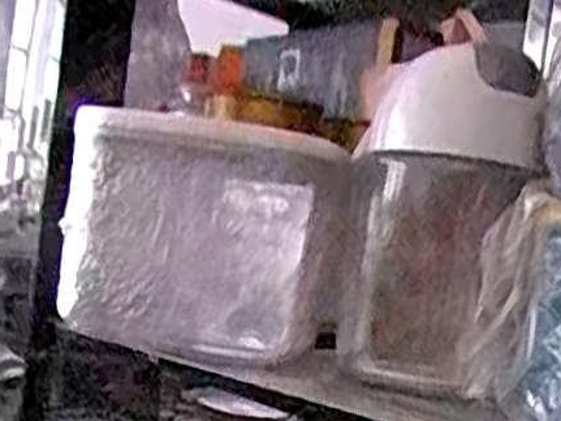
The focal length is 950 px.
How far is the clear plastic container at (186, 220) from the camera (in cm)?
38.8
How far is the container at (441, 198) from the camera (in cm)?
35.3
